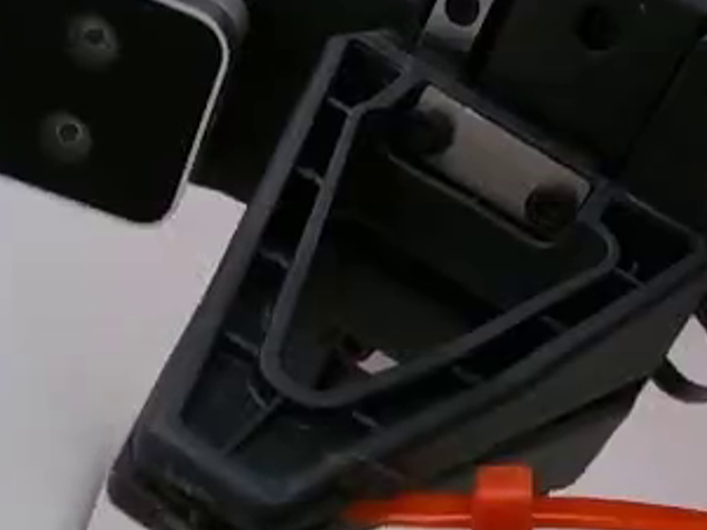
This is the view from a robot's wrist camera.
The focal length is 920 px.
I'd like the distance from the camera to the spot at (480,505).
8.2 centimetres
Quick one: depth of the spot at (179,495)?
8.0 centimetres
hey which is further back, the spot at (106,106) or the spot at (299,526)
the spot at (106,106)
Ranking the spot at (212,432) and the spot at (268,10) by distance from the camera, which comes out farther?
the spot at (268,10)
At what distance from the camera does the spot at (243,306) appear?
9.6 centimetres
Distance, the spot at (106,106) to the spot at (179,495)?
9.8 centimetres
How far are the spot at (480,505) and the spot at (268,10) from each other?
11.4 centimetres
